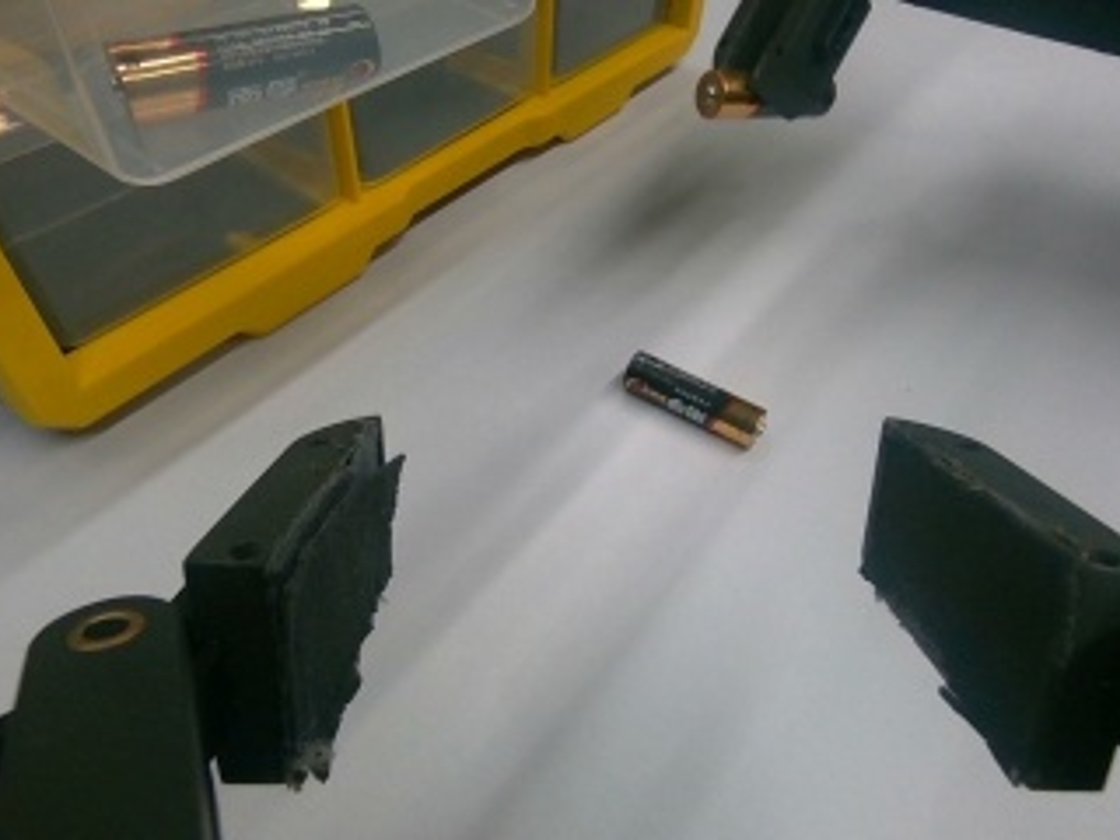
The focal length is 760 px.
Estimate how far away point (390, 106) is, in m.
0.293
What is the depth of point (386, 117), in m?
0.294
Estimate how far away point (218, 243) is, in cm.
25.7
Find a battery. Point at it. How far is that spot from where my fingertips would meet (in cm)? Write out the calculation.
Where the fingertips would meet: pixel (632, 463), depth ≈ 11.2 cm
Battery: pixel (691, 397), depth ≈ 25.9 cm
Ahead = object depth − fingertip depth = 25.9 − 11.2 = 14.7 cm
Right of the fingertips ≈ 3.4 cm
Down from the fingertips ≈ -1.4 cm
Straight-line distance = √(ahead² + right² + down²) = √(14.7² + 3.4² + (-1.4)²) = 15.2 cm
